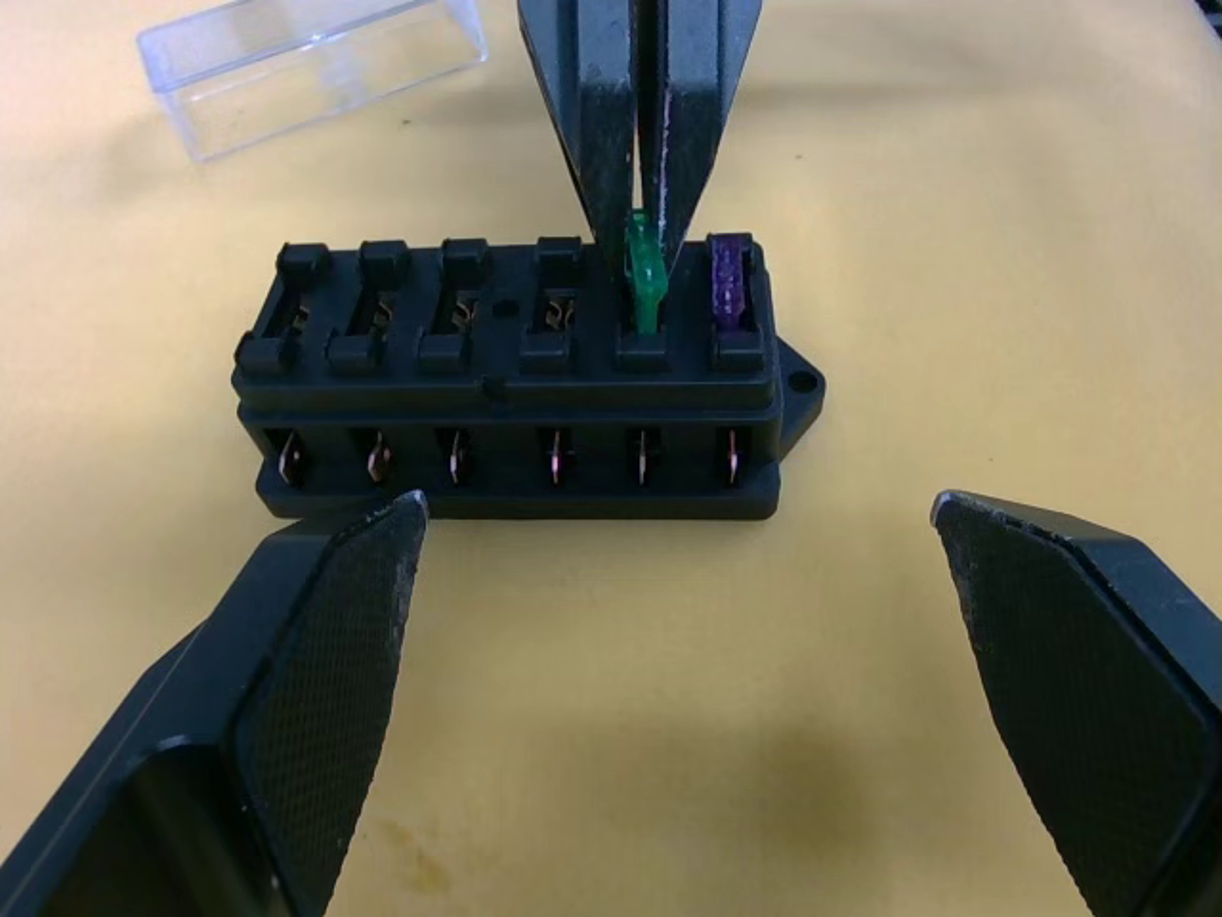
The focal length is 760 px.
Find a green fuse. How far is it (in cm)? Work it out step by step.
Pixel: (642, 291)
Opposite edges: (647, 213), (647, 335)
Size in the image = 335 - 213 = 122 px
True size: about 1.9 cm
Distance = focal length * true size / size in the image = 760 * 1.9 / 122 = 11.8 cm
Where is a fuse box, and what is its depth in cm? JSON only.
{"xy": [516, 392], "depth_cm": 11.8}
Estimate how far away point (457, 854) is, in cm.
10.6
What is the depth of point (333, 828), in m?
0.07
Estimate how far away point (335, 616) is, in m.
0.07
